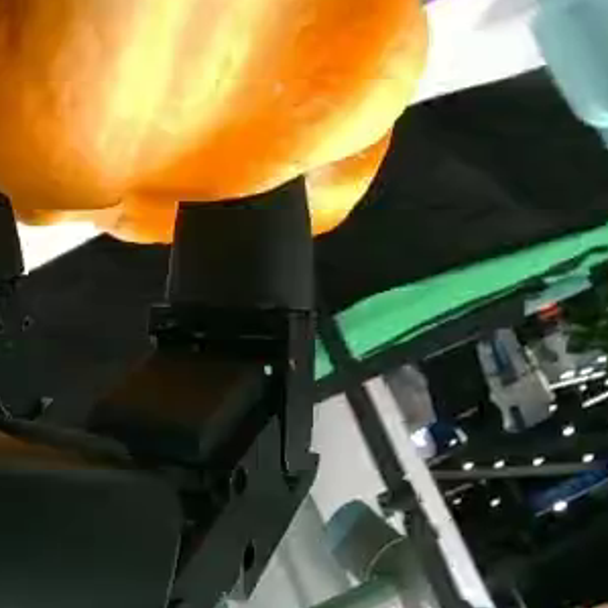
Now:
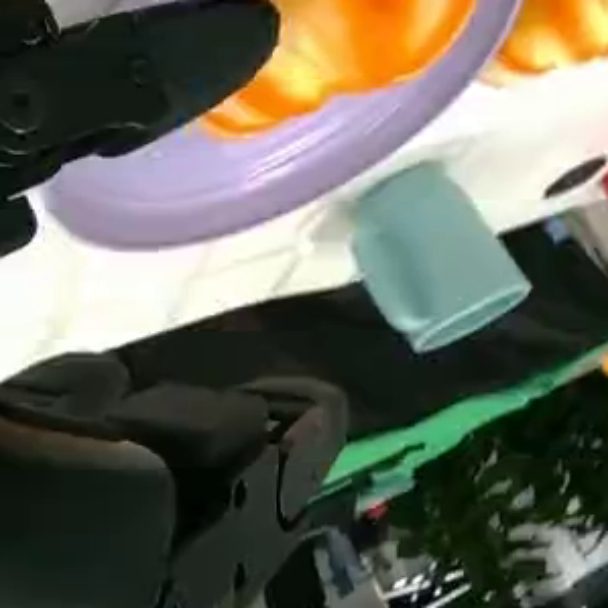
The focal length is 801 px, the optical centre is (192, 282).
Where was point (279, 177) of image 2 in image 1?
out of view
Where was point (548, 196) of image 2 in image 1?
out of view
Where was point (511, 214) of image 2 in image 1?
out of view
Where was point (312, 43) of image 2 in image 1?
out of view
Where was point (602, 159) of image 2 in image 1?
out of view
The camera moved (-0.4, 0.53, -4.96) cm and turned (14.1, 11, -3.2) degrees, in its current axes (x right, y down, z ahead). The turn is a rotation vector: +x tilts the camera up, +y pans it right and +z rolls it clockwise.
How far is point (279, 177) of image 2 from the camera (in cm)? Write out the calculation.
In image 1: out of view, so can't triangulate
Depth ≈ 38.4 cm
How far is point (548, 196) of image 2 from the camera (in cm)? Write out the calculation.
In image 1: out of view, so can't triangulate
Depth ≈ 67.7 cm
